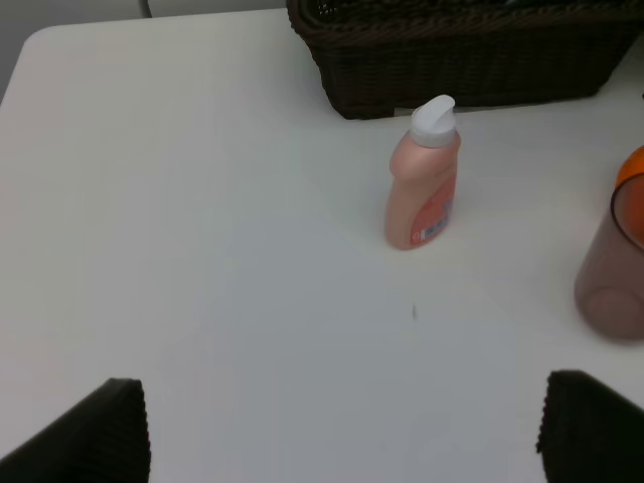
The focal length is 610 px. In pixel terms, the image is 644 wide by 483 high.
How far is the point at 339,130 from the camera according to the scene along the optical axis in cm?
54.7

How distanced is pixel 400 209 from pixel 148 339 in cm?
19.3

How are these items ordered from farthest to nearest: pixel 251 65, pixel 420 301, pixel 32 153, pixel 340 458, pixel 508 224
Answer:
pixel 251 65 → pixel 32 153 → pixel 508 224 → pixel 420 301 → pixel 340 458

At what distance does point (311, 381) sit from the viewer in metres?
0.39

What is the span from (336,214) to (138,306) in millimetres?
164

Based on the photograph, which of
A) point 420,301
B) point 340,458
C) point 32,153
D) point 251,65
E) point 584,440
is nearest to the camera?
point 584,440

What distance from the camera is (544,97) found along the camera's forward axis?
1.779 ft

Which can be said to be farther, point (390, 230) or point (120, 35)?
point (120, 35)

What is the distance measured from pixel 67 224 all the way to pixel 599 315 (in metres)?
0.39

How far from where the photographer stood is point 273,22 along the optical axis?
2.171 feet

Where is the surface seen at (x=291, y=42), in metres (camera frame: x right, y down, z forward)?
(-0.030, -0.202, 0.637)

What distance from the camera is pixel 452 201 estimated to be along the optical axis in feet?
1.49

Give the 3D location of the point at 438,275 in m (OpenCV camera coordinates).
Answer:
(0.085, 0.027, 0.442)

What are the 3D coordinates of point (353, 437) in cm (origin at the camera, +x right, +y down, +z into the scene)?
(2.0, 11.9, 36.8)

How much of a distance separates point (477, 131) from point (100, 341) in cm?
35.2

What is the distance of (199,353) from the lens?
0.41m

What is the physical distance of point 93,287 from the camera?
0.45 metres

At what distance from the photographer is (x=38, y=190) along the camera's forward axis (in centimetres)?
50.9

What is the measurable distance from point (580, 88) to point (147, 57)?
0.41 metres

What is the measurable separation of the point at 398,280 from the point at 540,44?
0.22 meters

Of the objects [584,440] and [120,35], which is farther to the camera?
[120,35]

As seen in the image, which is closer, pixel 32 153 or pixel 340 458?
pixel 340 458

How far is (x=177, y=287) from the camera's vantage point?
0.44 metres
